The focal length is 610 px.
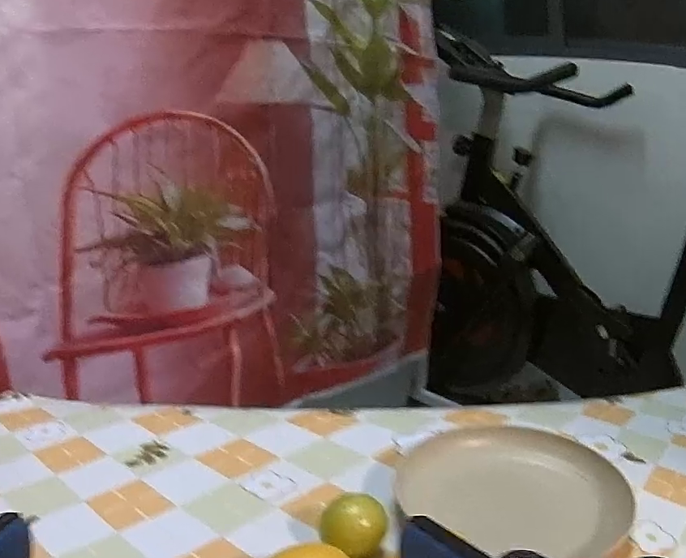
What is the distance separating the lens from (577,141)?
1.57 metres

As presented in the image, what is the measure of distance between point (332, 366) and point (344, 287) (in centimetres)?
17.7

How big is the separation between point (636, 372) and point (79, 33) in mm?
1293

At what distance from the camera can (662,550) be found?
1.286 feet

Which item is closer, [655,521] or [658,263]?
[655,521]

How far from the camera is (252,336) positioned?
1.15 m

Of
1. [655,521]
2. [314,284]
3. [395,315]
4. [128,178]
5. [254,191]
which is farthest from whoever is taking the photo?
[395,315]

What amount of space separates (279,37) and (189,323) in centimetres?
55.8

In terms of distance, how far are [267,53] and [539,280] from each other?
857mm

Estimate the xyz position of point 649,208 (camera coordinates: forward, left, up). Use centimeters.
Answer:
(145.4, -81.6, 21.2)

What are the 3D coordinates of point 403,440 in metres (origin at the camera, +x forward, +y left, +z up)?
(0.565, -0.060, -0.151)

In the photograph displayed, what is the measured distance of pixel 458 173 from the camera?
1.58 metres

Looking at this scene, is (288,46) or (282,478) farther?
(288,46)

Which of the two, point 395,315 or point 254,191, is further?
point 395,315

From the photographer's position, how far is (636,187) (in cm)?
147.4

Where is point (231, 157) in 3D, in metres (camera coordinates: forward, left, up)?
(1.047, 0.189, 0.216)

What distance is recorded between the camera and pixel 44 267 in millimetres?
829

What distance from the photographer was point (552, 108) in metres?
1.61

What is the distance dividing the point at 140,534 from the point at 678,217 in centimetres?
147.2

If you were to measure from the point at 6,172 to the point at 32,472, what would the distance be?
19.02 inches

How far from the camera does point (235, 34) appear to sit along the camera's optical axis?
39.66 inches

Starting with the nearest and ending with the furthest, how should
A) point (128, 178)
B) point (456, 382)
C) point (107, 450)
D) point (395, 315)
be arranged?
point (107, 450), point (128, 178), point (395, 315), point (456, 382)

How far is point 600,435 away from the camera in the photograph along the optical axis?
574 mm
